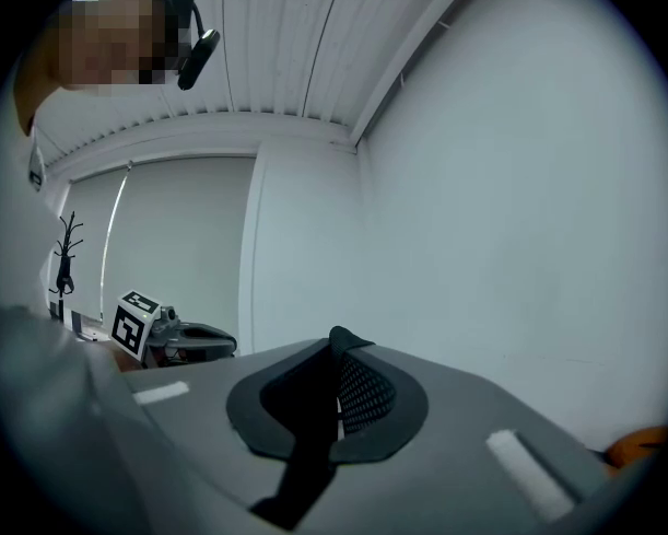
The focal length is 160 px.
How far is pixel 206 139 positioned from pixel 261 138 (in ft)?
2.132

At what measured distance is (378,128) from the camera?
130.4cm

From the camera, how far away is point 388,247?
123.2cm

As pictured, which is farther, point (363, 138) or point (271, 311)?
point (363, 138)

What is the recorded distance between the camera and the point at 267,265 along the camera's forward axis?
1.245 m

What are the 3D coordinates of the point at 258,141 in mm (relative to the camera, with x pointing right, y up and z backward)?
(-792, 1306, -1375)

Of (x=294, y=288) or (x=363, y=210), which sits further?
(x=363, y=210)

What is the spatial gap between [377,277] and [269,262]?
2.942 ft

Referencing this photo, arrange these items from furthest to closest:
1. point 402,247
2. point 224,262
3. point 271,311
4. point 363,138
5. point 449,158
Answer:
point 363,138 > point 224,262 > point 271,311 > point 402,247 > point 449,158

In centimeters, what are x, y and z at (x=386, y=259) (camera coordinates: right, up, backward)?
(41.3, 6.0, -126.1)

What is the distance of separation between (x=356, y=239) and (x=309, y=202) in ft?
1.755

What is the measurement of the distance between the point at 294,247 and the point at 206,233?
2.927 feet

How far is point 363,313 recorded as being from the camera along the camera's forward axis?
1.414 metres

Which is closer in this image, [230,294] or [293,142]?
[230,294]

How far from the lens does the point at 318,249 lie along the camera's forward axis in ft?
4.494

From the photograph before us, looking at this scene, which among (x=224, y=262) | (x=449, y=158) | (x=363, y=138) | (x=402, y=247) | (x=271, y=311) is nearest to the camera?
(x=449, y=158)

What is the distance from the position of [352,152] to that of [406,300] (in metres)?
1.626

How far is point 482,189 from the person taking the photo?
53.3cm

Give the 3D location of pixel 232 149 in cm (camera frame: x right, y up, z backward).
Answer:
(-111.2, 127.7, -138.9)

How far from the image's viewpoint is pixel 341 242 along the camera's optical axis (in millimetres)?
1434

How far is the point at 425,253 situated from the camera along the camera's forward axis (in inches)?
34.86

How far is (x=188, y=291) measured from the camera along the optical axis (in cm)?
120.7

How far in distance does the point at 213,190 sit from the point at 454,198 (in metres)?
1.992
